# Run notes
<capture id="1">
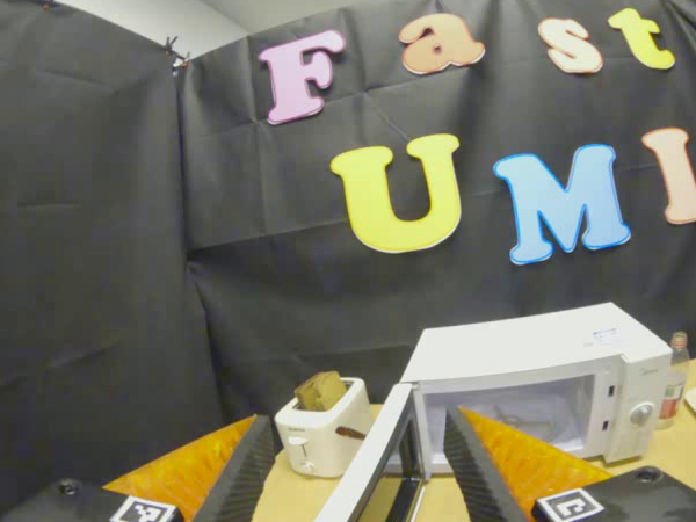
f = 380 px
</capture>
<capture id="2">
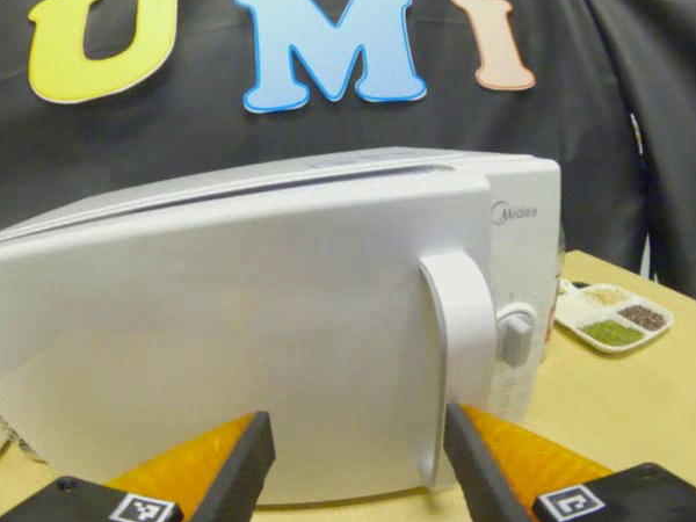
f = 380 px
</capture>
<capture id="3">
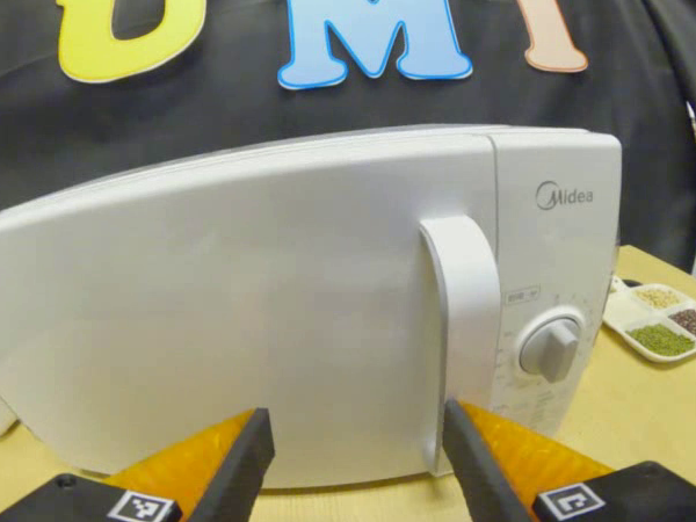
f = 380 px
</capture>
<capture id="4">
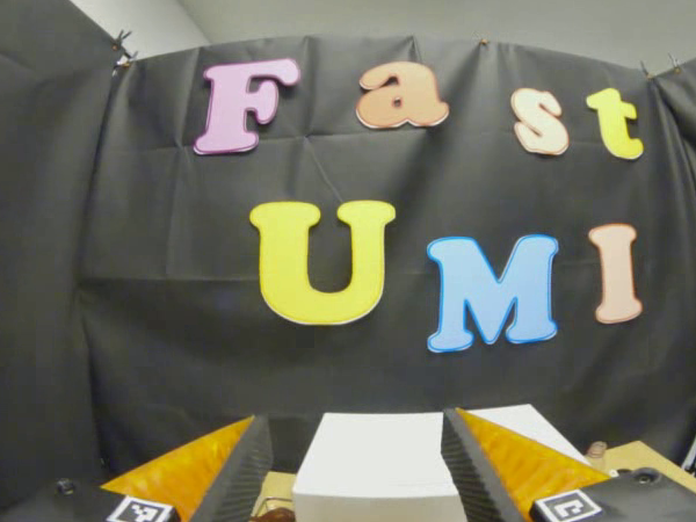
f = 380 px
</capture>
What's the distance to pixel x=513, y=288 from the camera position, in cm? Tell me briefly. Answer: That's 84.2 cm.
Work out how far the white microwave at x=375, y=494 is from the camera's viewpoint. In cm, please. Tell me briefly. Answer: Maybe 39.9 cm.
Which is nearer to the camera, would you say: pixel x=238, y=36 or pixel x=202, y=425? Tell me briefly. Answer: Pixel x=202, y=425, I think.
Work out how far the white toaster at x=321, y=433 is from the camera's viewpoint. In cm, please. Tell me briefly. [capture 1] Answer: Its depth is about 59.8 cm.
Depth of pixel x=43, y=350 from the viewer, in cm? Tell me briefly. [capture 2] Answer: I'd say 14.9 cm.
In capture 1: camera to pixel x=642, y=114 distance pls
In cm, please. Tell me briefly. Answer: The depth is 74.2 cm.
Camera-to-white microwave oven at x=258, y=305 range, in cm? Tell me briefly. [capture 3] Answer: I'd say 15.1 cm.
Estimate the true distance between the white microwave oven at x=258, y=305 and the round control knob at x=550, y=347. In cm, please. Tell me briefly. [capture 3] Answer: I get 14.8 cm.
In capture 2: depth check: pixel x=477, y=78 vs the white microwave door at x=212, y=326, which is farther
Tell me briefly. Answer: That's pixel x=477, y=78.
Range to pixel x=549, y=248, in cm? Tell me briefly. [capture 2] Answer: Depth: 20.7 cm.
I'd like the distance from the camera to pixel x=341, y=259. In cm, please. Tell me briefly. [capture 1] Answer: Roughly 97.0 cm.
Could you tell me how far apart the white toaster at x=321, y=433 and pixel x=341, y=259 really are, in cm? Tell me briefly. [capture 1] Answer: Best guess: 51.5 cm.
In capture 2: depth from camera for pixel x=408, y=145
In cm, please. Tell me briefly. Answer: About 64.3 cm from the camera.
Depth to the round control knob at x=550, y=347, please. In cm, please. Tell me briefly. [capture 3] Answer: Depth: 16.9 cm.
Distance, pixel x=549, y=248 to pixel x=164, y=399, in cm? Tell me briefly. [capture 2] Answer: 24.4 cm or so.
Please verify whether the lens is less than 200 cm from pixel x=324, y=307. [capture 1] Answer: Yes
